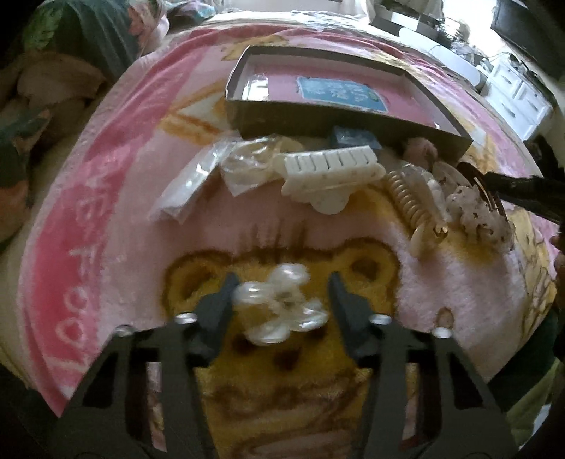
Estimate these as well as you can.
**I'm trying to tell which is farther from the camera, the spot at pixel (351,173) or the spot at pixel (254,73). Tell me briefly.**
The spot at pixel (254,73), I'd say.

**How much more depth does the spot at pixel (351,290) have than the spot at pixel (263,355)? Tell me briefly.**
Roughly 2.2 centimetres farther from the camera.

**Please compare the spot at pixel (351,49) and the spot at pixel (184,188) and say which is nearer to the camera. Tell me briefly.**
The spot at pixel (184,188).

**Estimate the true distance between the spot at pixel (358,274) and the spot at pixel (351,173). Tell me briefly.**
Roughly 6.6 centimetres.

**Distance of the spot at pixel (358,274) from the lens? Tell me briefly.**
12.9 centimetres from the camera.

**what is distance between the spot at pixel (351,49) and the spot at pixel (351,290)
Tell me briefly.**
That's roughly 61.4 centimetres.

